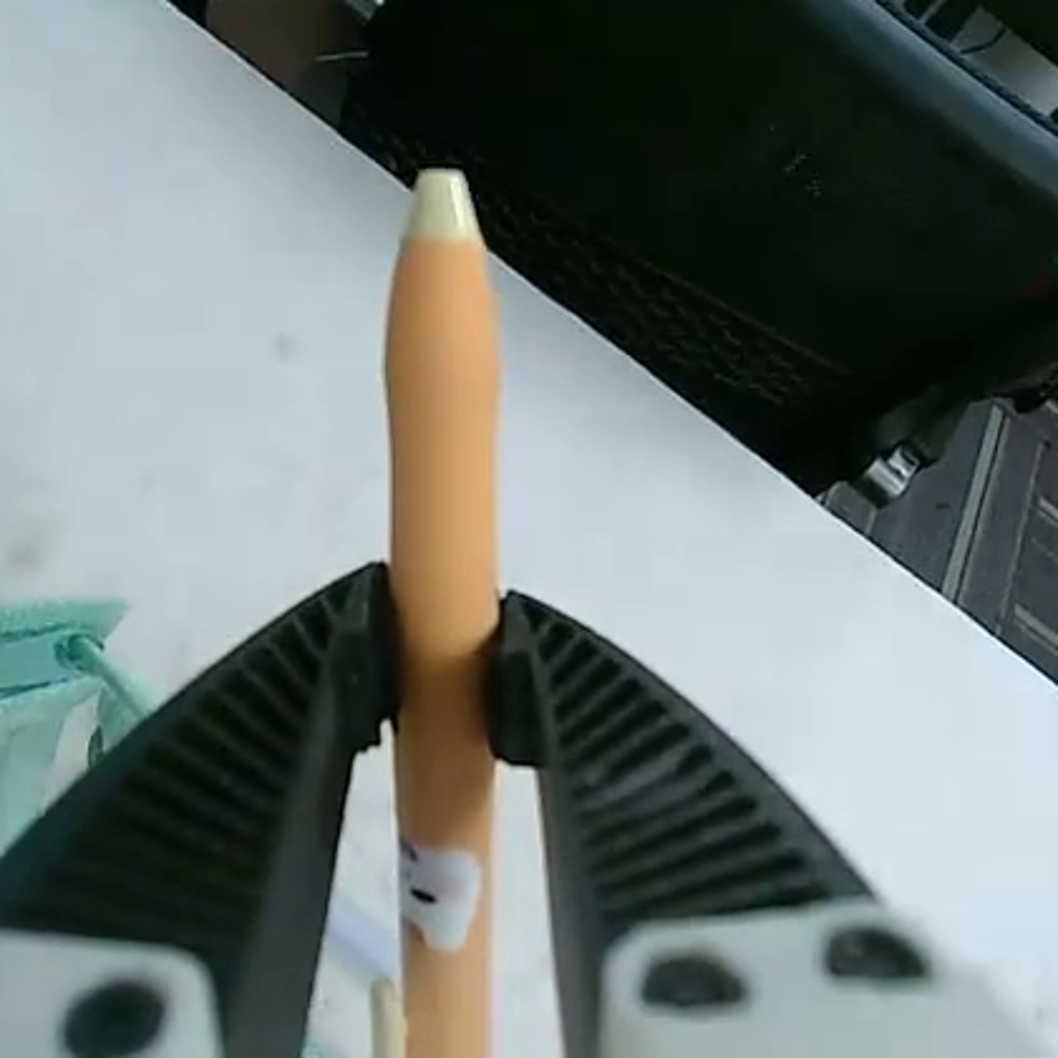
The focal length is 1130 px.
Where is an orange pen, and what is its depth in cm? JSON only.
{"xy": [444, 404], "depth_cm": 12.9}
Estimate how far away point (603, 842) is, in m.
0.10
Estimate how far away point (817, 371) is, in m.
0.70
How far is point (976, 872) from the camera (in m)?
0.48
